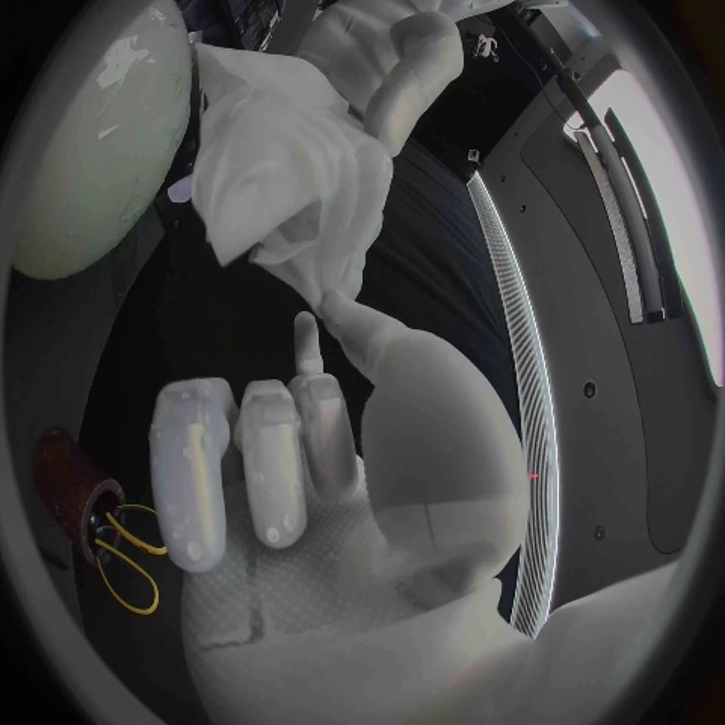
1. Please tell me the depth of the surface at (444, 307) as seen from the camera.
approx. 97.6 cm
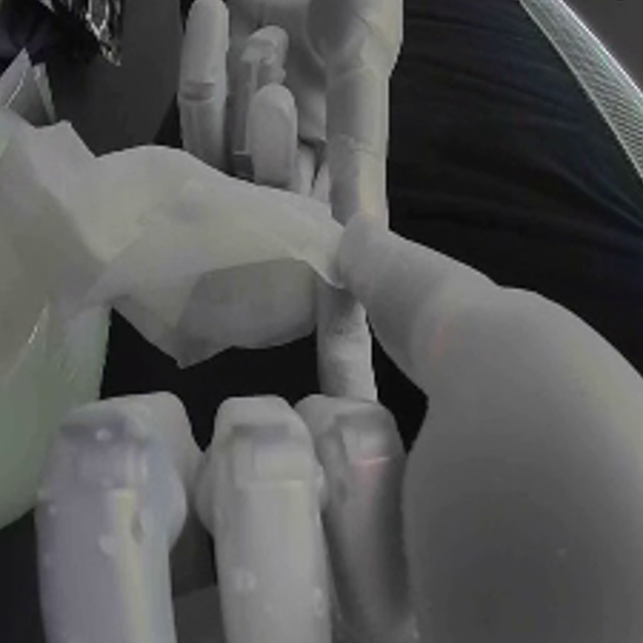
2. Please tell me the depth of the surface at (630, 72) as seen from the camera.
approx. 125.6 cm
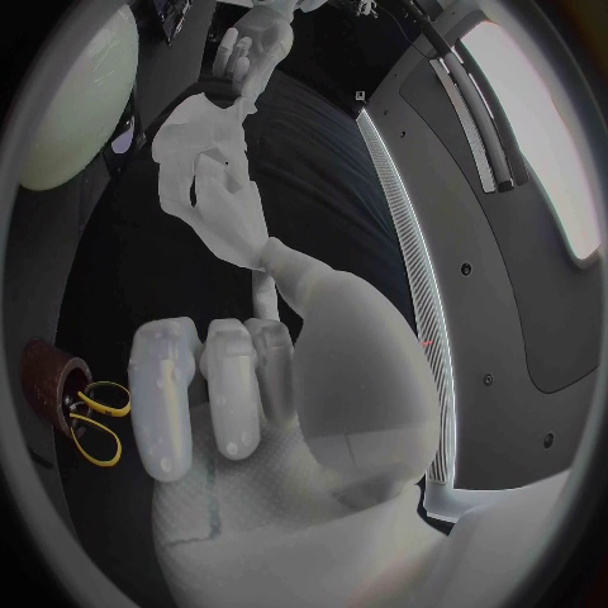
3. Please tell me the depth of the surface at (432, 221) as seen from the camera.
approx. 111.3 cm
